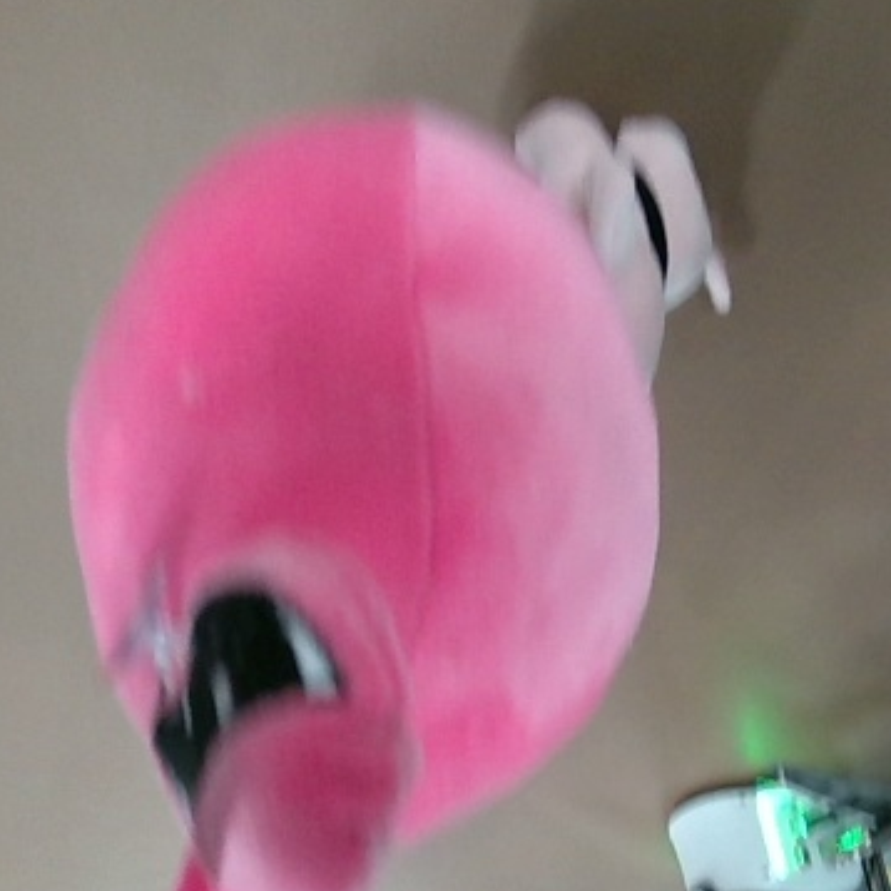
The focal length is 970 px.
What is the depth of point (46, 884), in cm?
121.6
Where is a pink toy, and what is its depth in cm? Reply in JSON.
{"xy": [364, 424], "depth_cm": 22.1}
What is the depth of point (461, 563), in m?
0.23
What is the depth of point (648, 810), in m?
1.05
